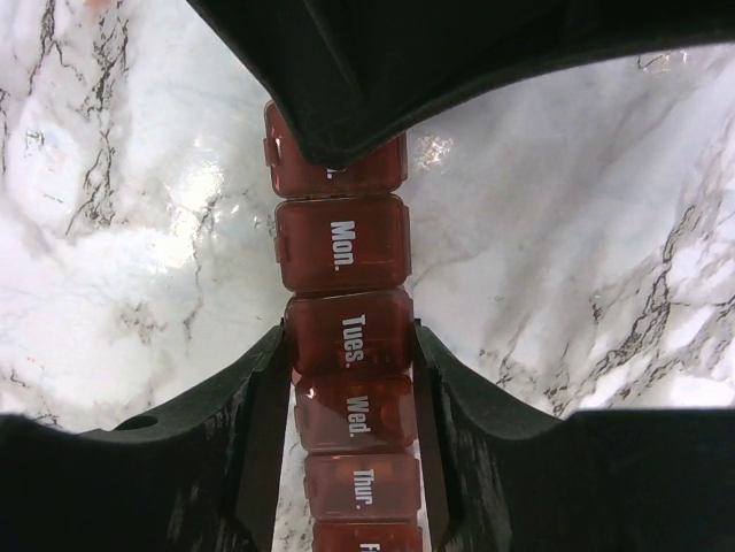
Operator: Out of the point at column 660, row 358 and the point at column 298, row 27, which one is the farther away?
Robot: the point at column 660, row 358
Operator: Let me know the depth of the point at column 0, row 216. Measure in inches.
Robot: Its depth is about 6.1 inches.
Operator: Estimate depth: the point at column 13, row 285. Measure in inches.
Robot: The camera is 6.4 inches from the point at column 13, row 285.
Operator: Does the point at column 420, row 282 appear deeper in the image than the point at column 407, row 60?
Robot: Yes
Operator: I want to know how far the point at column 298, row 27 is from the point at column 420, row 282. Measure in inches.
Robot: My estimate is 3.8 inches.
